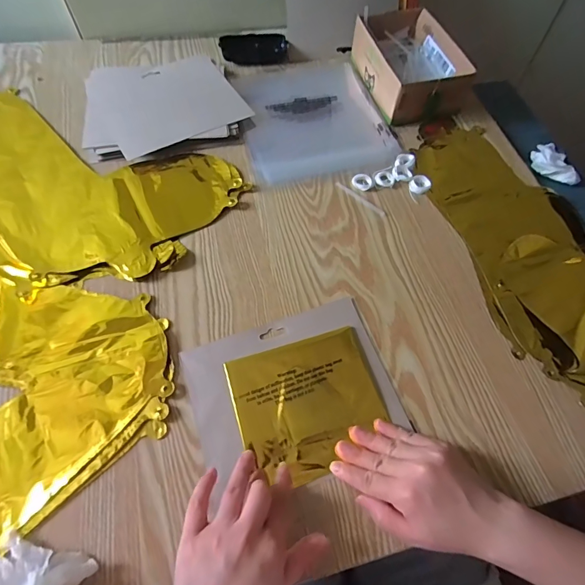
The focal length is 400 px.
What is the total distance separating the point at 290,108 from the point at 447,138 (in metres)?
0.249

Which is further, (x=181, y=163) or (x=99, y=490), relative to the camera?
(x=181, y=163)

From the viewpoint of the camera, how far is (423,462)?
33.1cm

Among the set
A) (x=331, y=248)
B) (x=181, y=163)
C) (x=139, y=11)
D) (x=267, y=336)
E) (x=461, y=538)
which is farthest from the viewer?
(x=139, y=11)

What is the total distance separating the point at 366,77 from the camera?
640 millimetres

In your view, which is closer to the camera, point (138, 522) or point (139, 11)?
point (138, 522)

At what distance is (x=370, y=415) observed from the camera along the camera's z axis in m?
0.393

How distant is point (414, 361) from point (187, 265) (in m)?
0.281

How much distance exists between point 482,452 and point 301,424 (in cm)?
17.6

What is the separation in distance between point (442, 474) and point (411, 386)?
99 mm

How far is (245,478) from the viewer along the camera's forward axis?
0.345 metres

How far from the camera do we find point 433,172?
0.558 meters

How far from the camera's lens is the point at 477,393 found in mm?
409

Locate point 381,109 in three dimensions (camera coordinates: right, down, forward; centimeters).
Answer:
(14.1, -29.1, 61.3)

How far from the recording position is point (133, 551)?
0.346m

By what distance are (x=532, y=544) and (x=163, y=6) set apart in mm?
914

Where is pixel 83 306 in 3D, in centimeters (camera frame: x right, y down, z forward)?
(-22.5, 1.5, 44.5)

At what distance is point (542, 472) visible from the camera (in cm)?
37.3

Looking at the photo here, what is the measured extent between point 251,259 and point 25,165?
1.116 ft

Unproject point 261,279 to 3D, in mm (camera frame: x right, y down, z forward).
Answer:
(-35, -16, 471)

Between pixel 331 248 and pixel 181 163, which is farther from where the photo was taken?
pixel 181 163

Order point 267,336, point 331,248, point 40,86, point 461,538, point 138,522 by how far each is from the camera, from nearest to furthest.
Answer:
1. point 461,538
2. point 138,522
3. point 267,336
4. point 331,248
5. point 40,86

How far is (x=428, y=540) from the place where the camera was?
1.044ft
